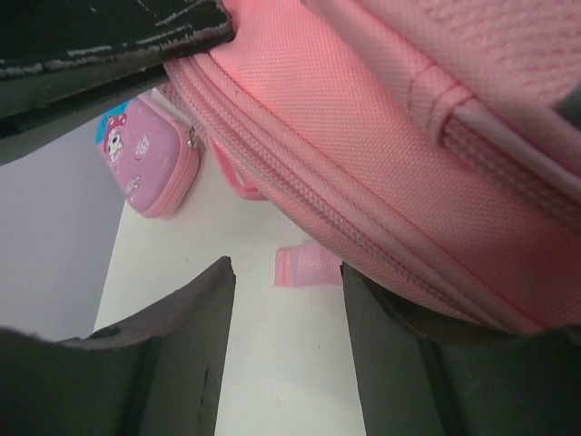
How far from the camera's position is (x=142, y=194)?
350mm

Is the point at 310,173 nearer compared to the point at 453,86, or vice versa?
the point at 453,86

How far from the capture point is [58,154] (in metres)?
0.469

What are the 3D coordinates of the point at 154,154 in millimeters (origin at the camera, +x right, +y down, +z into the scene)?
(-133, -65, 352)

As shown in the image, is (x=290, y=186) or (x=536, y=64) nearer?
(x=536, y=64)

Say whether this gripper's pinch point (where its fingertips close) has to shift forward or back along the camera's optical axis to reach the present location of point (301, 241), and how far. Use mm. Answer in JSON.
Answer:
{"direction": "forward", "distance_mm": 101}

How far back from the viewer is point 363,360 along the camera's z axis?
10.8cm

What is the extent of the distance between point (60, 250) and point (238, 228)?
1.047 ft

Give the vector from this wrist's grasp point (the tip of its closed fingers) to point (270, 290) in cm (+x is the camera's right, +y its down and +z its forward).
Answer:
(-1.1, 3.3, 10.8)

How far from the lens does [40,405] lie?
40 mm

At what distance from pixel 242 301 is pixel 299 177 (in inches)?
7.97

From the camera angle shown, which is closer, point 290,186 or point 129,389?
point 129,389

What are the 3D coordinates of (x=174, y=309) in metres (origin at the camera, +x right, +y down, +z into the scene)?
(-0.029, 0.023, 0.090)

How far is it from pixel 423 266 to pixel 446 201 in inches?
0.62

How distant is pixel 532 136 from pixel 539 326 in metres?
0.042

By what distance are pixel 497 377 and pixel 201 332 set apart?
0.234 feet

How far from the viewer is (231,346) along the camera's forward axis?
26.9cm

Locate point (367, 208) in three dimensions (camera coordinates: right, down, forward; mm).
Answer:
(19, -3, 85)

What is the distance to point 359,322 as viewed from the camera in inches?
4.43

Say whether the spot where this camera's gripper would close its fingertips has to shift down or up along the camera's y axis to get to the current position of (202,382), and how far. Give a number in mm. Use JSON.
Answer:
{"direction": "down", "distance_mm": 26}

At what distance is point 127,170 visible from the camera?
380mm

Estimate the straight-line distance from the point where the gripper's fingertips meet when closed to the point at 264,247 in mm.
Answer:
125

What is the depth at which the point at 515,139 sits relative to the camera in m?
0.064

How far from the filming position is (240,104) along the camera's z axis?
92mm
